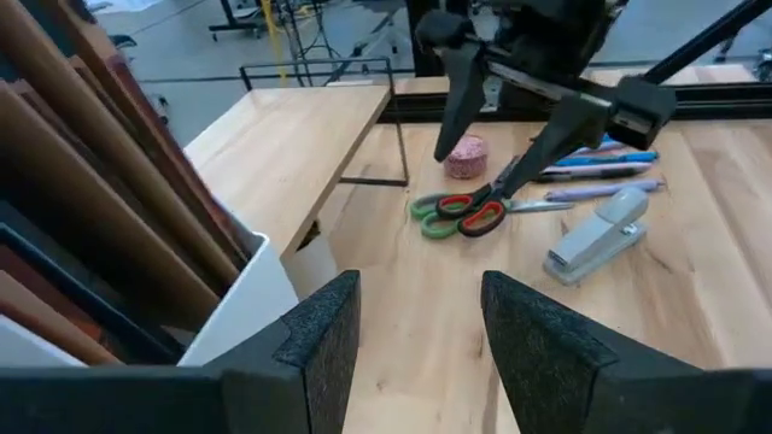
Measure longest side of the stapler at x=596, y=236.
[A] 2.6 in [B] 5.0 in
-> B
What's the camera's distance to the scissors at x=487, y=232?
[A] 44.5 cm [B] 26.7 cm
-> A
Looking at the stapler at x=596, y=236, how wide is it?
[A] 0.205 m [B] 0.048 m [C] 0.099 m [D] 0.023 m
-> B
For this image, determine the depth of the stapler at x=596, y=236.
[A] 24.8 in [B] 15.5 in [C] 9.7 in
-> B
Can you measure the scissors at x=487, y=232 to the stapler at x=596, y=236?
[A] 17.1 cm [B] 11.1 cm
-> B
